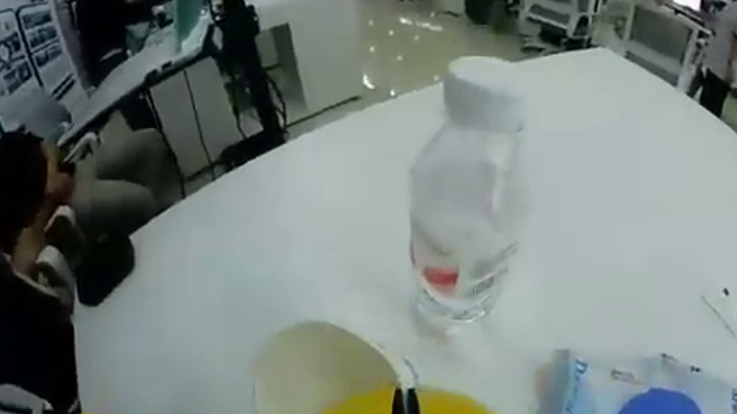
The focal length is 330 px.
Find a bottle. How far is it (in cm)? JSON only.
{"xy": [469, 199], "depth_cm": 13.0}
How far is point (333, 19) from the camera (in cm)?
141.2
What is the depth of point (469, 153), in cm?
11.9
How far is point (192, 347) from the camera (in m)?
0.223
